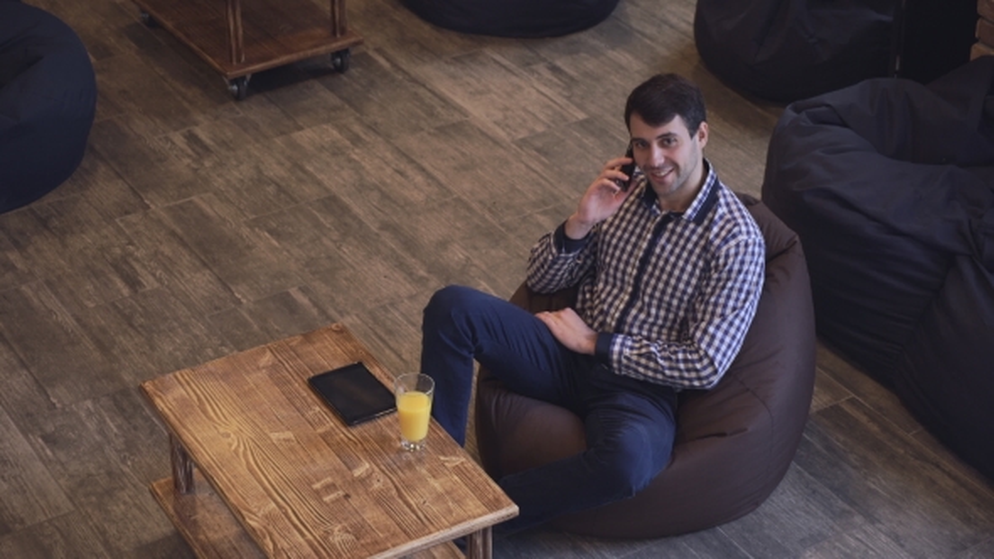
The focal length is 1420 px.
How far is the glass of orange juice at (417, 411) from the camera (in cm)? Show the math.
Opposite edges: (414, 372), (414, 450)
True span ≈ 15.3 cm
Apparent span = 450 - 372 = 78 px
Depth = focal length × true span / apparent span = 1420 × 15.3 / 78 = 278.5 cm
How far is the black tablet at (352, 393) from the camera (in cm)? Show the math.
Opposite edges: (308, 379), (395, 410)
True span ≈ 19.1 cm
Apparent span = √((395 - 308)² + (410 - 379)²) = 92 px
Depth = focal length × true span / apparent span = 1420 × 19.1 / 92 = 294.8 cm
